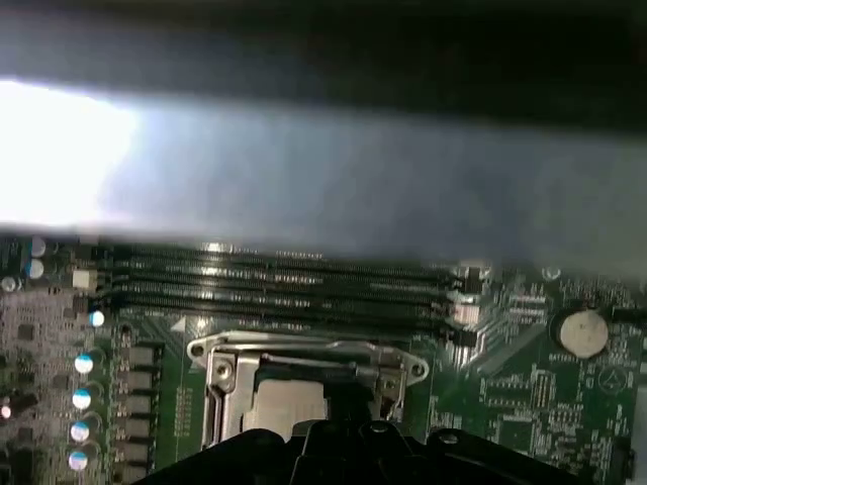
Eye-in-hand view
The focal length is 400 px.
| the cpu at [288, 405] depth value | 16.6 centimetres |
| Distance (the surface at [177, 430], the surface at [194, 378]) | 2.5 centimetres |
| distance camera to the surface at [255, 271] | 16.9 centimetres |
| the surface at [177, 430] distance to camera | 17.4 centimetres |
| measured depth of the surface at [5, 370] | 17.3 centimetres |
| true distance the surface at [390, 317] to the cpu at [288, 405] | 5.6 centimetres |
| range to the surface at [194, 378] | 17.3 centimetres |
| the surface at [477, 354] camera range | 17.2 centimetres |
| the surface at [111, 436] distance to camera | 17.4 centimetres |
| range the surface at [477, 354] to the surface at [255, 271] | 10.2 centimetres |
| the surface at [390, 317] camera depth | 17.0 centimetres |
